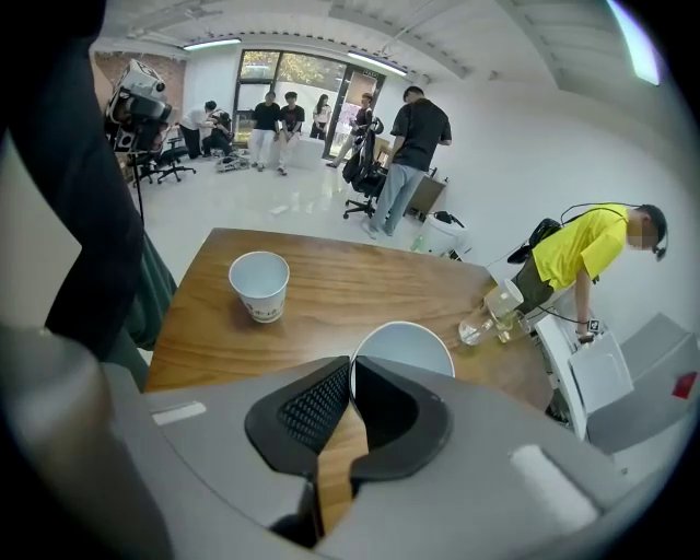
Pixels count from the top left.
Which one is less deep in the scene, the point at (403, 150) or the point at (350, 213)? point at (403, 150)
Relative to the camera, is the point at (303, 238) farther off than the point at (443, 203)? No.
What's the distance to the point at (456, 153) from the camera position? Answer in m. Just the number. 2.07
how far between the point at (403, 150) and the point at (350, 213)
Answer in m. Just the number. 1.08
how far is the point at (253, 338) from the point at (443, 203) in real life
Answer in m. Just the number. 3.09
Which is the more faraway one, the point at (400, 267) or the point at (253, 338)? point at (400, 267)
